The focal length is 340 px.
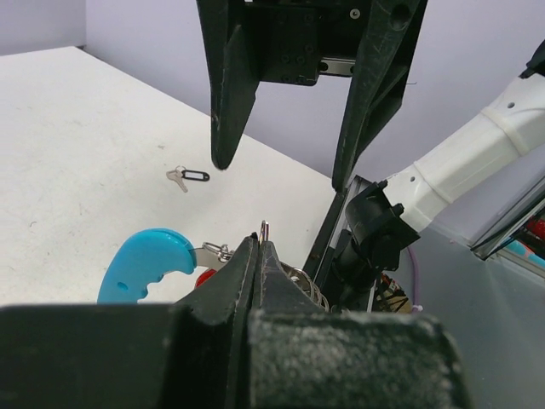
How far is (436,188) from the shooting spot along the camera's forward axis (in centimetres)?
36.9

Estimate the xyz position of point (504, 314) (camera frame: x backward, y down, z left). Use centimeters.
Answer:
(-56.5, 18.2, -39.9)

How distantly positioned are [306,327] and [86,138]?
615 mm

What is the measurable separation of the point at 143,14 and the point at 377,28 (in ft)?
2.492

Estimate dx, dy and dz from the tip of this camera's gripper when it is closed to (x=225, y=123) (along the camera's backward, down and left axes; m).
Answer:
(-0.025, -0.061, 0.019)

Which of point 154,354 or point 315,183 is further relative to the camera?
point 315,183

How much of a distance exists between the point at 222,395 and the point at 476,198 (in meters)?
0.730

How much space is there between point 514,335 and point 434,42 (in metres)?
0.503

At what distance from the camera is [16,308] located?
0.034 metres

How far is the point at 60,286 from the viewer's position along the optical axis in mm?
354

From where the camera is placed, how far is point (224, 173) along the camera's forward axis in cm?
60.2

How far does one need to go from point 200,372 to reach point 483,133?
1.242ft

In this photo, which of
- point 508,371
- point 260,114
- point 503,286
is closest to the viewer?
point 508,371

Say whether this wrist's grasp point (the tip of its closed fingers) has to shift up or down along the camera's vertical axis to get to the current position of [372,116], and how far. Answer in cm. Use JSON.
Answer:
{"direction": "up", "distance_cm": 6.8}

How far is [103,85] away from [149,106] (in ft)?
0.356

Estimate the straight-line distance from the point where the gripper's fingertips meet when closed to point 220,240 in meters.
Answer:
0.337

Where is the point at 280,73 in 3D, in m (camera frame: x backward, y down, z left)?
(-0.210, -0.085, -0.006)

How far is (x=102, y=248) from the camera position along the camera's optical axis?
1.331ft

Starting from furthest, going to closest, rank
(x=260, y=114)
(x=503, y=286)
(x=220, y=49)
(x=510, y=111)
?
(x=260, y=114)
(x=503, y=286)
(x=510, y=111)
(x=220, y=49)

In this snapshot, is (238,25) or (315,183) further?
(315,183)

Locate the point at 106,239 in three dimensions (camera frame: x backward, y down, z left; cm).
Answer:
(-41.6, 3.8, 20.6)

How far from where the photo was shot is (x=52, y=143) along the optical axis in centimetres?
51.3

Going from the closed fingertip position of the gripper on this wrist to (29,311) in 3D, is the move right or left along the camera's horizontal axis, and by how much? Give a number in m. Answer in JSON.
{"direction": "left", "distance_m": 0.020}

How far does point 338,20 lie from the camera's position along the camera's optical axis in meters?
0.182

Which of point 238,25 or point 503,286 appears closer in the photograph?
point 238,25

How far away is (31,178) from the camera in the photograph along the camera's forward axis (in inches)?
17.66

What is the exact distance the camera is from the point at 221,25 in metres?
0.160
